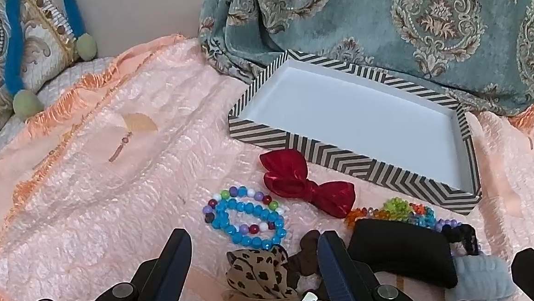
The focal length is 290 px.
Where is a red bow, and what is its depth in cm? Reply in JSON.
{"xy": [286, 178], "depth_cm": 28.7}
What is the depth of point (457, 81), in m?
0.446
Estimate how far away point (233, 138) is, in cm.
37.0
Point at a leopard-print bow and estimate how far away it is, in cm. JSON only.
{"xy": [260, 291], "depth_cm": 19.2}
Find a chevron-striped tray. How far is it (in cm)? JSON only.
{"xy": [407, 134], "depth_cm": 37.8}
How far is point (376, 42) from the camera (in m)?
0.463
